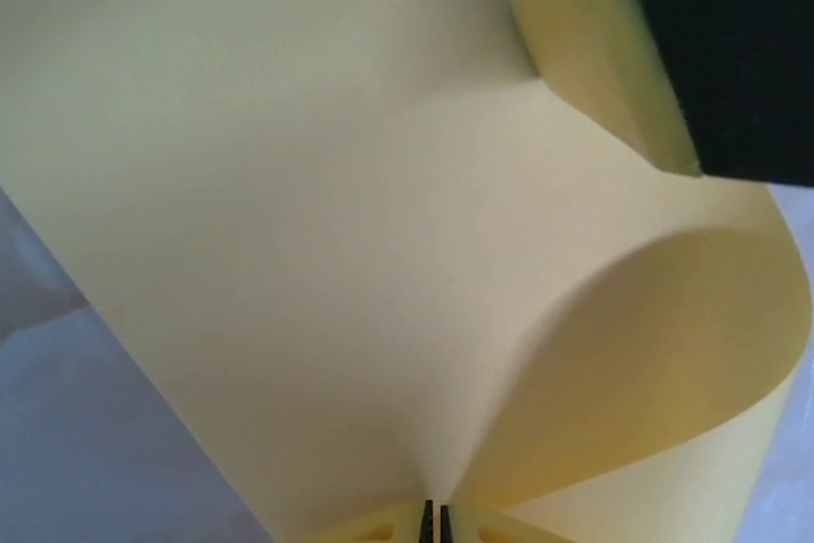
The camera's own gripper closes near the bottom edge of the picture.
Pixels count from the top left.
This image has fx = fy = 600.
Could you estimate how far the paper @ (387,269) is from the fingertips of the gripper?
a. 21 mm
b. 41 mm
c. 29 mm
b. 41 mm
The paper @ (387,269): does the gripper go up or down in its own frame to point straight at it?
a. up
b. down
a. up
